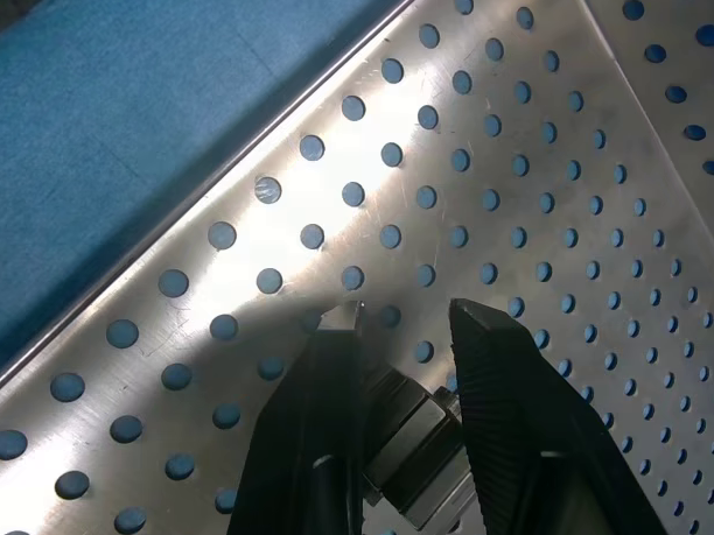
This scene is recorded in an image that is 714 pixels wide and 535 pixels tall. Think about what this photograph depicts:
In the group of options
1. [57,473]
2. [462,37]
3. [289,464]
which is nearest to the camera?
[289,464]

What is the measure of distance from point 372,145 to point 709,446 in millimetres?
193

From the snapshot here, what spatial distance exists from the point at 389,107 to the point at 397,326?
0.06m

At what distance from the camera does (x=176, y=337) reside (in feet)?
0.35

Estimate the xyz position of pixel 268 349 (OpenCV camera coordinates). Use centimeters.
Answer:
(-2.2, 2.0, 11.5)

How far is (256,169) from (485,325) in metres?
0.07

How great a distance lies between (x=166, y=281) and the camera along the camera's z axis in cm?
10.5

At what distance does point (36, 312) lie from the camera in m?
0.10

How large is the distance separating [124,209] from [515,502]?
9.5 cm

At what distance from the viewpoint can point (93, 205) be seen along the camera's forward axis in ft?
0.33

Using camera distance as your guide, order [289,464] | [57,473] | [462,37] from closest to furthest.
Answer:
[289,464] < [57,473] < [462,37]

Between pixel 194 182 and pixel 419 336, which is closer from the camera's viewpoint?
pixel 194 182

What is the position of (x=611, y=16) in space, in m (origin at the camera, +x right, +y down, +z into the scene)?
(0.081, -0.080, 0.145)

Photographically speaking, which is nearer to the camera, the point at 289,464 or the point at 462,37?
the point at 289,464

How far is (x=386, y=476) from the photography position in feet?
0.32

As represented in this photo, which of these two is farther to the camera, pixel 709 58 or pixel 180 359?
pixel 709 58

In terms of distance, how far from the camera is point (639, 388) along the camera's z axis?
173mm

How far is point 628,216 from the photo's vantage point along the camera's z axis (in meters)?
0.16

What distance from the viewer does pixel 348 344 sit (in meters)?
0.08

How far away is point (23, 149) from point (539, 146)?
0.451 ft

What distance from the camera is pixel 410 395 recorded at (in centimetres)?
10.5

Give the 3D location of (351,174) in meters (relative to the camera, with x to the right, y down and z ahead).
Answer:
(-0.001, -0.024, 0.121)

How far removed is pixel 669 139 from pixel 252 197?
0.15 metres
